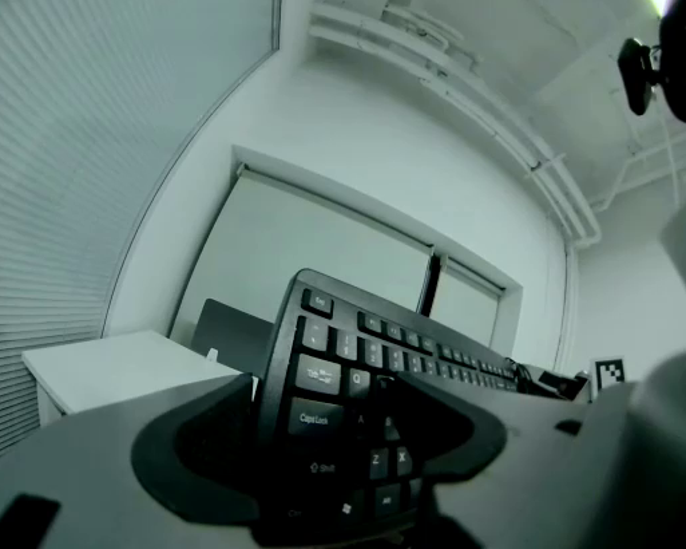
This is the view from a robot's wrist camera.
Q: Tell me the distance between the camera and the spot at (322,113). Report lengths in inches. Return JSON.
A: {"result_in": 22.6}
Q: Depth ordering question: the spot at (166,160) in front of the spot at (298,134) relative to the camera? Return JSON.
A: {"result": true}
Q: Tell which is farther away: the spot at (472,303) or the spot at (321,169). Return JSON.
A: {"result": "spot at (472,303)"}
